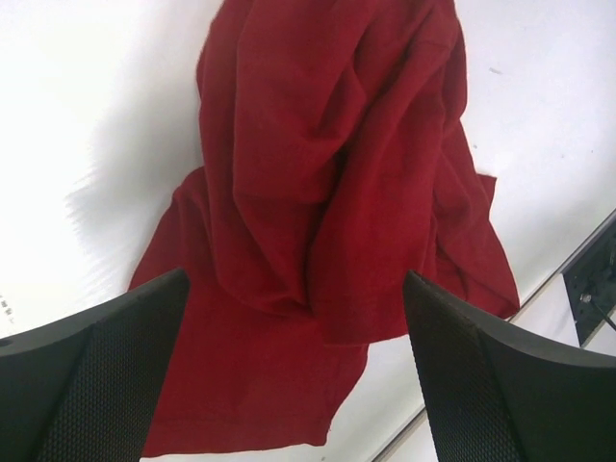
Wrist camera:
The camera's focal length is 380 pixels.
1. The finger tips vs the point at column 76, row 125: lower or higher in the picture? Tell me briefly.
The finger tips are lower in the picture.
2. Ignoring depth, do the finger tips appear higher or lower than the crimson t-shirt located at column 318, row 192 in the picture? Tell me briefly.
In the picture, the finger tips appear lower than the crimson t-shirt located at column 318, row 192.
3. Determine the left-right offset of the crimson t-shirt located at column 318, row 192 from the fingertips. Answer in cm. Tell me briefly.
About 1.1 centimetres to the right, I think.
